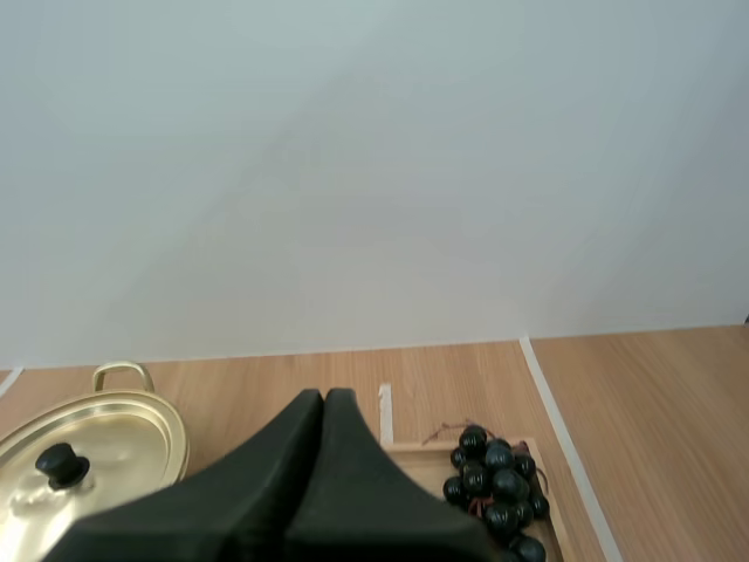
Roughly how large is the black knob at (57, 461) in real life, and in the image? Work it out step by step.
True span ≈ 3.2 cm
Opposite edges: (46, 450), (77, 481)
Span in the image = √((77 - 46)² + (481 - 450)²) = 44 px
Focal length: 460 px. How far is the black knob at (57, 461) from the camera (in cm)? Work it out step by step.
Depth = focal length · true span / span in the image = 460 · 3.2 / 44 = 33.5 cm
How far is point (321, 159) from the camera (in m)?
0.407
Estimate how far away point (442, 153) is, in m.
0.406
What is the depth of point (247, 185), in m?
0.421
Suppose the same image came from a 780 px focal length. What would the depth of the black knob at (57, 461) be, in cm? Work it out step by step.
Depth = focal length · true span / span in the image = 780 · 3.2 / 44 = 56.7 cm
